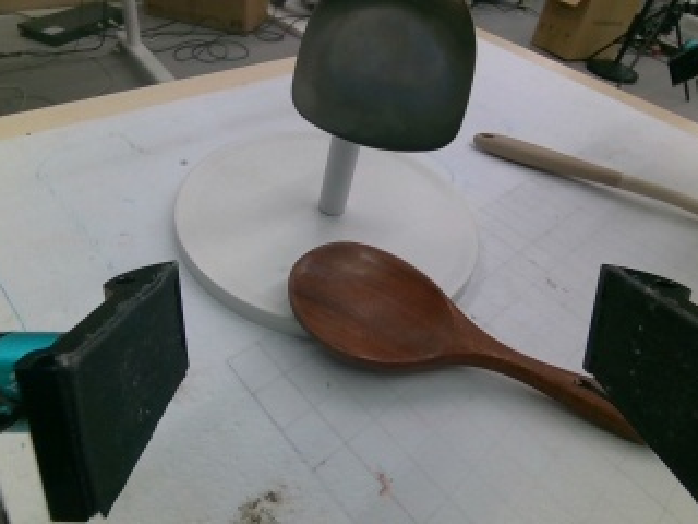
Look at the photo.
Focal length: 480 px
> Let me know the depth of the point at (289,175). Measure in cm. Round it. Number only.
35
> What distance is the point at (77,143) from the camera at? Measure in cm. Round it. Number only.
36
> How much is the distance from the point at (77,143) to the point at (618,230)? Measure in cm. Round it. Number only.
44
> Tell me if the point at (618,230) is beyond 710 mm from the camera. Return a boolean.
False
